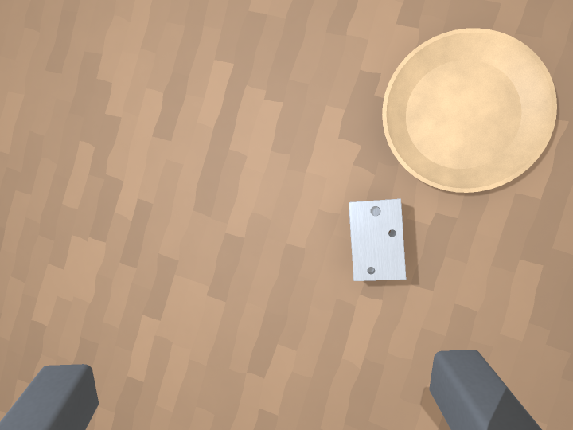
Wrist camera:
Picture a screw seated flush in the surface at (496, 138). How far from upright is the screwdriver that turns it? 0°
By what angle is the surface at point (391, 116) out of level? 38°
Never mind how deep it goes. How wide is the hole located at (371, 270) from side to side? 0.008 m
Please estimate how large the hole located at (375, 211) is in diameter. 0.010 m
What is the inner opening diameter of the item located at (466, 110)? 0.159 m
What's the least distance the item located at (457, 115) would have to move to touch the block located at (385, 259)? 0.030 m
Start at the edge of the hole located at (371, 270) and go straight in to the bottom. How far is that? 0.014 m
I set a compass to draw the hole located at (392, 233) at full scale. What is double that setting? 0.007 m
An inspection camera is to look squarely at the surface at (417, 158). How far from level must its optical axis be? 58°
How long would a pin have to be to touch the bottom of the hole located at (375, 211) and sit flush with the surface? 0.008 m
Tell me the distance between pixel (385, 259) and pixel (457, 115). 0.176 m
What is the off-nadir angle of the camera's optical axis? 10°
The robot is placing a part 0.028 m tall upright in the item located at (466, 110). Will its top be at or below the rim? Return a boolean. false
